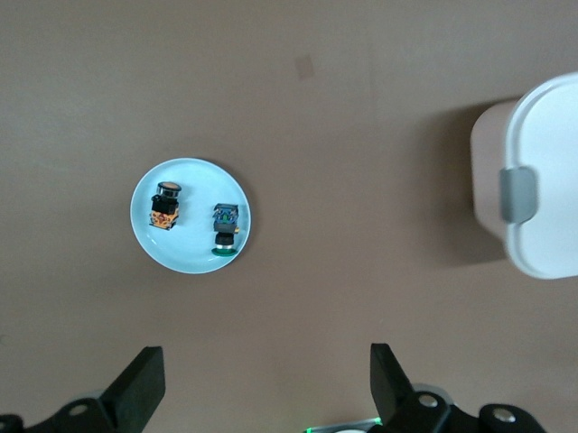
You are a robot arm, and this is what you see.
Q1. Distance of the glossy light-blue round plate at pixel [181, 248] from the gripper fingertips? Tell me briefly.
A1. Estimated at 17.2 in.

